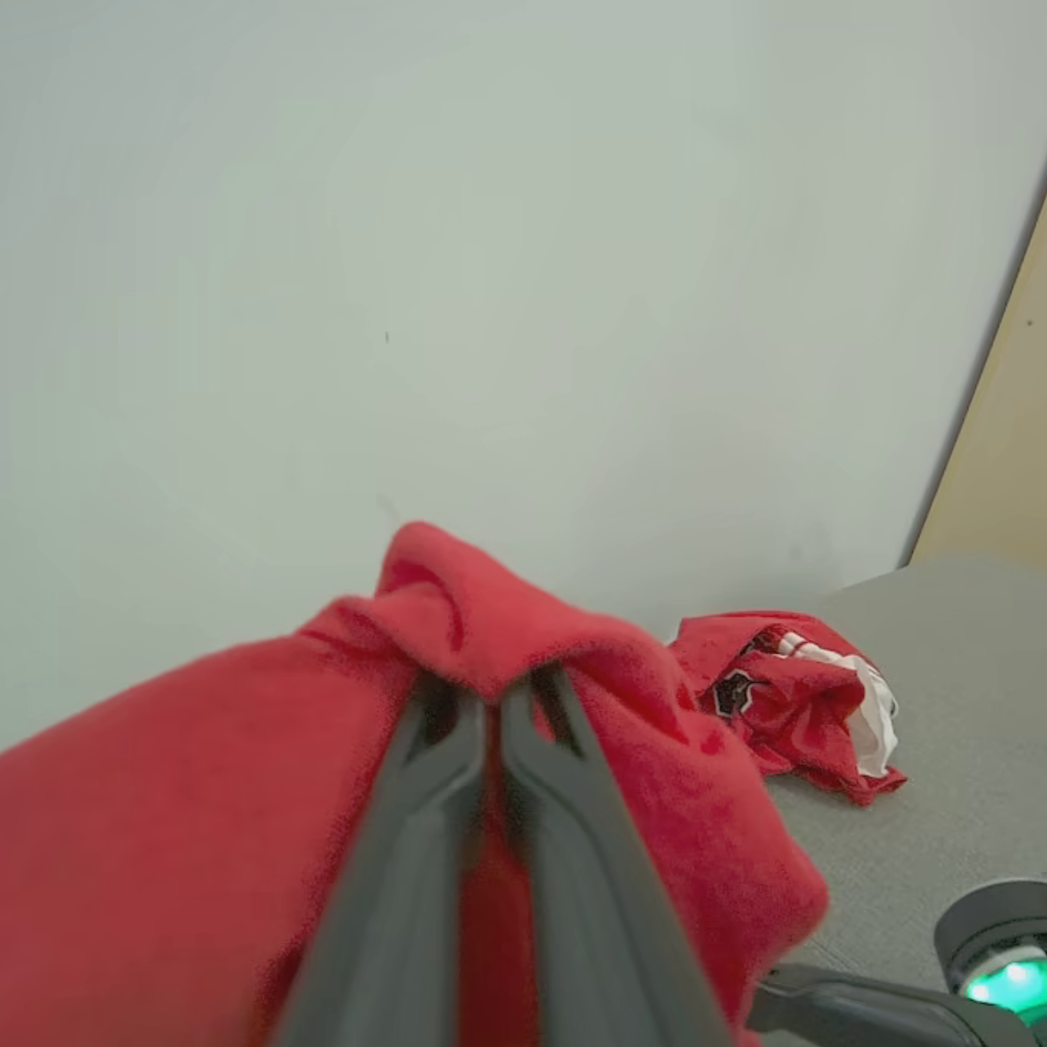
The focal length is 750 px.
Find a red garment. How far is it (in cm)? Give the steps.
Pixel: (789, 696)
Edges: (720, 614), (885, 792)
Span in pixels = sqrt((885 - 720)^2 + (792 - 614)^2) = 243 px
True span ≈ 16.9 cm
Depth = focal length * true span / span in pixels = 750 * 16.9 / 243 = 52.2 cm
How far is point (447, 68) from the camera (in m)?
0.595
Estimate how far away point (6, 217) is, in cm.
45.8
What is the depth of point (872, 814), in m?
0.524
